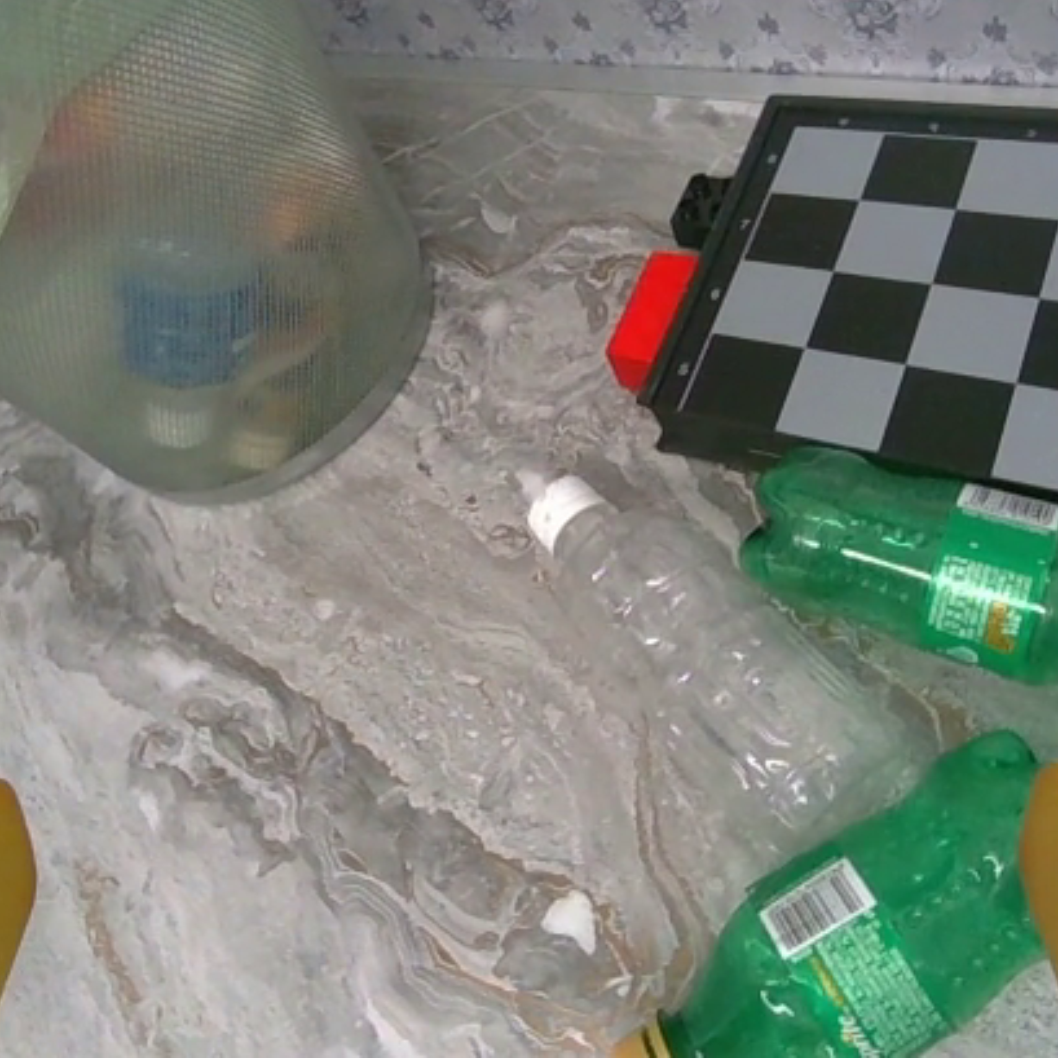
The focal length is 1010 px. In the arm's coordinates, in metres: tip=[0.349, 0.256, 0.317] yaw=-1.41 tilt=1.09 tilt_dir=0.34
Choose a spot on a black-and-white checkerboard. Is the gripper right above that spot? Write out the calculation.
Black-and-white checkerboard: pixel (1030, 283)
Going straight down, the gripper lands at: (813, 1036)
Gap right in the image: about 0.126 m
Gap up in the image: about 0.248 m
Image right, in the arm's axes = (cos(yaw), sin(yaw)) = (cos(-1.41), sin(-1.41)) = (0.160, -0.987)
Image up, in the arm's axes = (-sin(yaw), cos(yaw)) = (0.987, 0.160)
Move = gap right * image right + gap up * image up = 0.126 * (0.160, -0.987) + 0.248 * (0.987, 0.160) = (0.265, -0.085) m
Target = tip + move = (0.349, 0.256) + (0.265, -0.085) = (0.614, 0.171) m
Length of the move = sqrt(0.265^2 + (-0.085)^2) = 0.278 m
Lined up (within 0.02 m)? 0.278 >= 0.02, so no
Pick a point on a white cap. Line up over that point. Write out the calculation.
White cap: pixel (565, 510)
Going straight down, the gripper lands at: (813, 1036)
Gap right in the image: about -0.065 m
Gap up in the image: about 0.183 m
Image right, in the arm's axes = (cos(yaw), sin(yaw)) = (cos(-1.41), sin(-1.41)) = (0.160, -0.987)
Image up, in the arm's axes = (-sin(yaw), cos(yaw)) = (0.987, 0.160)
Move = gap right * image right + gap up * image up = -0.065 * (0.160, -0.987) + 0.183 * (0.987, 0.160) = (0.170, 0.093) m
Target = tip + move = (0.349, 0.256) + (0.170, 0.093) = (0.519, 0.349) m
Length of the move = sqrt(0.170^2 + 0.093^2) = 0.194 m
Lined up before the move (within 0.02 m)? 0.194 >= 0.02, so no
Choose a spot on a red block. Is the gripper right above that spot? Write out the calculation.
Red block: pixel (653, 314)
Going straight down, the gripper lands at: (813, 1036)
Gap right in the image: about -0.023 m
Gap up in the image: about 0.284 m
Image right, in the arm's axes = (cos(yaw), sin(yaw)) = (cos(-1.41), sin(-1.41)) = (0.160, -0.987)
Image up, in the arm's axes = (-sin(yaw), cos(yaw)) = (0.987, 0.160)
Move = gap right * image right + gap up * image up = -0.023 * (0.160, -0.987) + 0.284 * (0.987, 0.160) = (0.277, 0.068) m
Target = tip + move = (0.349, 0.256) + (0.277, 0.068) = (0.626, 0.324) m
Length of the move = sqrt(0.277^2 + 0.068^2) = 0.285 m
Lined up (within 0.02 m)? 0.285 >= 0.02, so no
